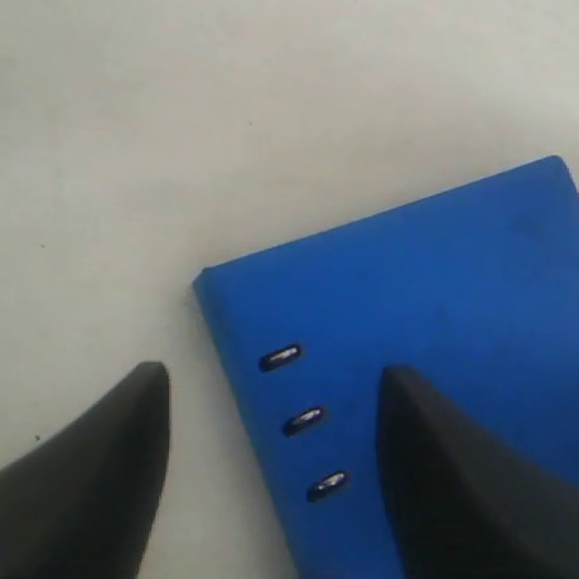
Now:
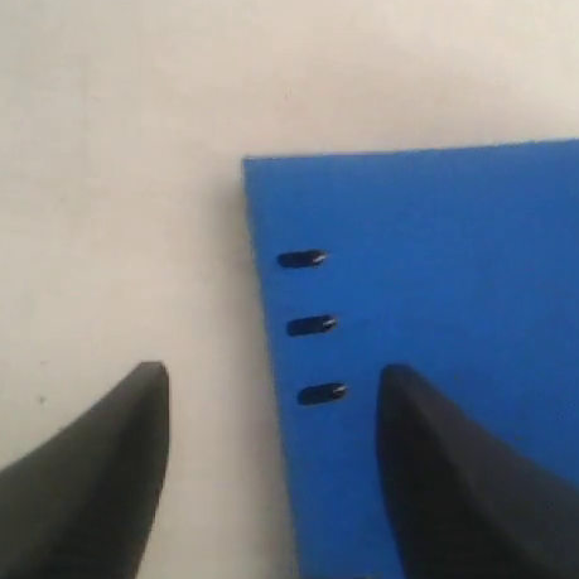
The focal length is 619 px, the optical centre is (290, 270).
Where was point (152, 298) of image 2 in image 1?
[128, 336]
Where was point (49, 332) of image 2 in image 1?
[34, 377]
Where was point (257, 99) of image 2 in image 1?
[213, 140]
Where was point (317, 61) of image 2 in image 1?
[267, 99]
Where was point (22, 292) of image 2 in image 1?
[5, 343]
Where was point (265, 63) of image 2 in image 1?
[218, 107]
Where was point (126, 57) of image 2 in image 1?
[86, 116]
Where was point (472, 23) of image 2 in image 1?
[413, 46]
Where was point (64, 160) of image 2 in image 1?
[36, 218]
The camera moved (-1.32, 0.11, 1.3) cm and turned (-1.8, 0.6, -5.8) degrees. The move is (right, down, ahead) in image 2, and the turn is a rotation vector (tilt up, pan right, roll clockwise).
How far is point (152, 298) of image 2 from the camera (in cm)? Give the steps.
In image 1: (128, 336)
Lens distortion: small
With the camera's turn undone = (128, 336) rotated by (1.8, -0.6, 5.8) degrees = (117, 300)
Parallax in x = 117 - 152 = -35 px
Pixels from centre = 117 - 290 = -173 px
Depth = (focal length * move right - pixels from centre * move ahead) / parallax = (619 * (-1.32) - (-173) * 1.3) / (-35) = (-817.08 - (-224.9)) / (-35) = -592.18 / (-35) = 16.9 cm
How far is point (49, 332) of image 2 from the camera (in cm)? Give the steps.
In image 1: (34, 377)
Lens distortion: small
With the camera's turn undone = (34, 377) rotated by (1.8, -0.6, 5.8) degrees = (19, 331)
Parallax in x = 19 - 49 = -30 px
Pixels from centre = 19 - 290 = -271 px
Depth = (focal length * move right - pixels from centre * move ahead) / parallax = (619 * (-1.32) - (-271) * 1.3) / (-30) = (-817.08 - (-352.3)) / (-30) = -464.78 / (-30) = 15.5 cm
